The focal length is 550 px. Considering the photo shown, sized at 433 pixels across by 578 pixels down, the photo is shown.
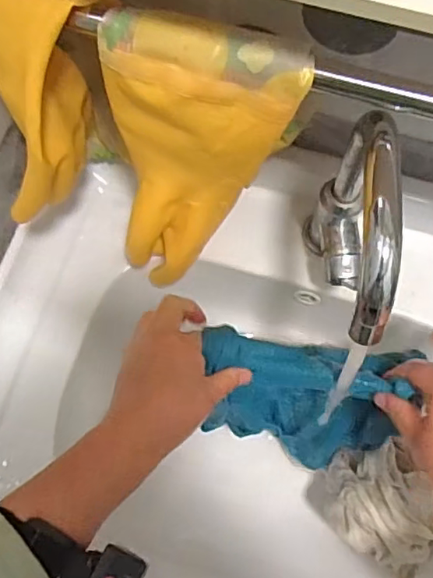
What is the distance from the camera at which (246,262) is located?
23.68 inches

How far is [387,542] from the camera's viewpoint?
49.6 centimetres

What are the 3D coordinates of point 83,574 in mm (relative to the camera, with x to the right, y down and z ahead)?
(-87, 188, 359)

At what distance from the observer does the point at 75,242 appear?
61.0 cm

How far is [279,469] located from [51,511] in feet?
1.126

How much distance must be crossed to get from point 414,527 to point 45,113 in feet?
1.533

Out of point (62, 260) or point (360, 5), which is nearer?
point (360, 5)

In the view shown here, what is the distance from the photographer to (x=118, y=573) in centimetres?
35.5

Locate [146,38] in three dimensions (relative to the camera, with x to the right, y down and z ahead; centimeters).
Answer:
(-4.4, -15.8, 35.7)

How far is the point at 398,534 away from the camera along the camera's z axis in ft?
1.606

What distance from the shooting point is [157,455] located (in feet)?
1.295

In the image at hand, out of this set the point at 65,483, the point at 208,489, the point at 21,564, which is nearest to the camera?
the point at 21,564

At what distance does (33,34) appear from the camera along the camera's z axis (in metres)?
0.359

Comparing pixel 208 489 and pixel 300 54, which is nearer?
pixel 300 54

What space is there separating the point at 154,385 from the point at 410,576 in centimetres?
33.1

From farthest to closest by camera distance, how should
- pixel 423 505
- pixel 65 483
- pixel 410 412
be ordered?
1. pixel 423 505
2. pixel 410 412
3. pixel 65 483

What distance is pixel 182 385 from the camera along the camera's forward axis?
1.375 ft

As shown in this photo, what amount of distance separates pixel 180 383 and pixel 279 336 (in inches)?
11.27

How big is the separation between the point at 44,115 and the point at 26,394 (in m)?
0.283

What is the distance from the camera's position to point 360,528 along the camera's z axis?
50.5cm

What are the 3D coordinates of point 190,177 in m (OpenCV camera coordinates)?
(-0.021, -0.091, 0.457)

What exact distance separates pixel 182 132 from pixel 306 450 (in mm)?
370

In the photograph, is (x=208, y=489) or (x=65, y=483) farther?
(x=208, y=489)
